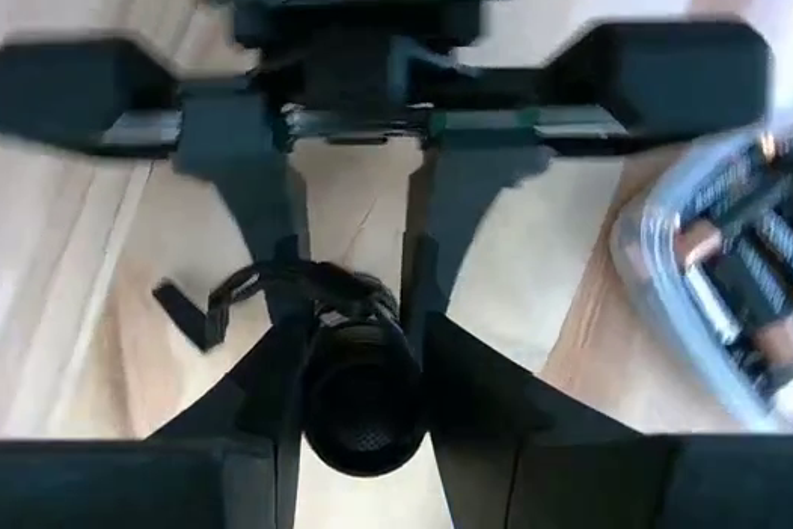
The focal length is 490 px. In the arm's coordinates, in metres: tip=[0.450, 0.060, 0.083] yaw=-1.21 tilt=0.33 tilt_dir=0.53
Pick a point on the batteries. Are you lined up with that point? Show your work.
Batteries: pixel (737, 273)
Spot straight below the gripper: (376, 342)
Offset right in the image ≈ 0.135 m
Offset up in the image ≈ 0.011 m
Image right, in the arm's axes = (cos(yaw), sin(yaw)) = (cos(-1.21), sin(-1.21)) = (0.353, -0.936)
Image up, in the arm's axes = (-sin(yaw), cos(yaw)) = (0.936, 0.353)
Move = offset right · image right + offset up · image up = 0.135 · (0.353, -0.936) + 0.011 · (0.936, 0.353) = (0.058, -0.122) m
Goal = tip + move = (0.450, 0.060) + (0.058, -0.122) = (0.508, -0.062) m
Distance to move = √(0.058² + (-0.122)²) = 0.135 m
Lined up (within 0.02 m)? 0.135 ≥ 0.02, so no
